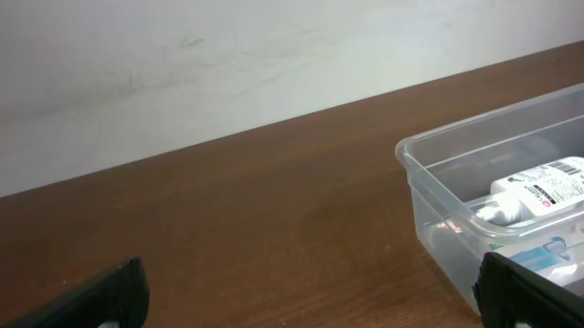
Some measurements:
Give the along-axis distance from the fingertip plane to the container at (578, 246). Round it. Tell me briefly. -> 12 cm ahead.
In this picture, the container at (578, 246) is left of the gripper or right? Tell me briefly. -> It's right for the container at (578, 246).
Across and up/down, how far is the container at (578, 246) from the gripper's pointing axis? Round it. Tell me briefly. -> Move the gripper 19 cm right and 9 cm down.
